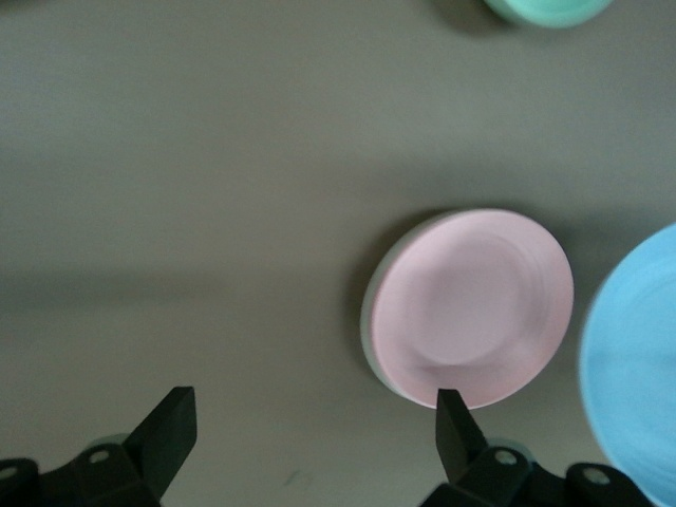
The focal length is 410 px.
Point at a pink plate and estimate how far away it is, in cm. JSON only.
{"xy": [468, 306], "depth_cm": 38.9}
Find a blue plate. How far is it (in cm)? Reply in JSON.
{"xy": [627, 354], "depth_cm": 40.1}
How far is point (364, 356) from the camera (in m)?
0.398
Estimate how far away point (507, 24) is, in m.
0.341
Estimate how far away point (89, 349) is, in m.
0.337
